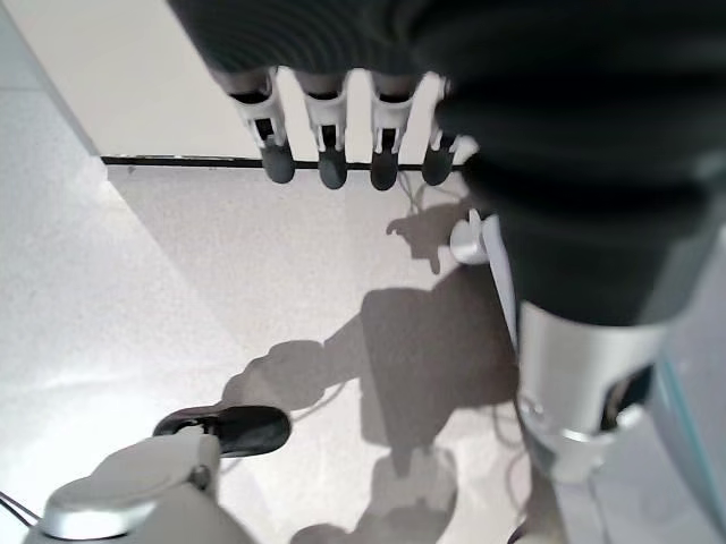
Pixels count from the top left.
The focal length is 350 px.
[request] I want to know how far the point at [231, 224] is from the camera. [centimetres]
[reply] roughly 63.6cm
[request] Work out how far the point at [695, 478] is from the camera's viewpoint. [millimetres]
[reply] roughly 343mm
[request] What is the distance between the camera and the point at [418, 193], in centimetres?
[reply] roughly 74.5cm
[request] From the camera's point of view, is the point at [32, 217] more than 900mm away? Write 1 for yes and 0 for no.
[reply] 0
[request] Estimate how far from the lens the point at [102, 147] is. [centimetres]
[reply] roughly 57.9cm
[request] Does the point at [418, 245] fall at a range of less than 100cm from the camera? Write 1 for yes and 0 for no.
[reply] 1
